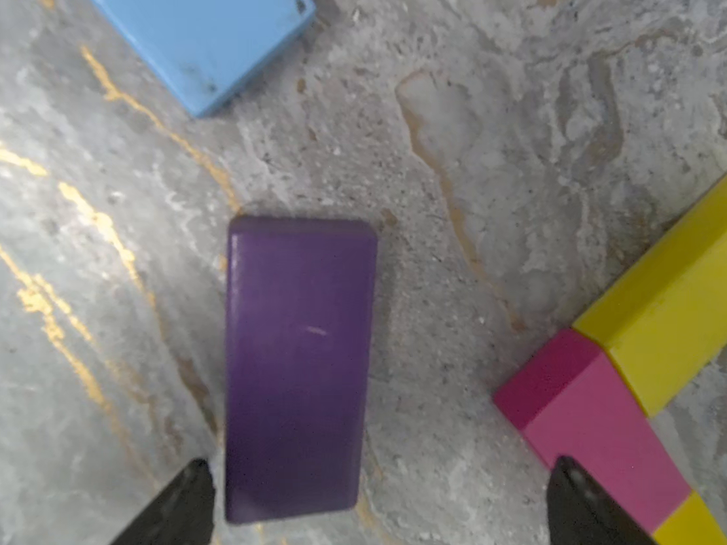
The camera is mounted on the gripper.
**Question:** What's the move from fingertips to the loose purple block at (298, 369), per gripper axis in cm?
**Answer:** Left 2.0cm; up 2.3cm; forward 0.9cm

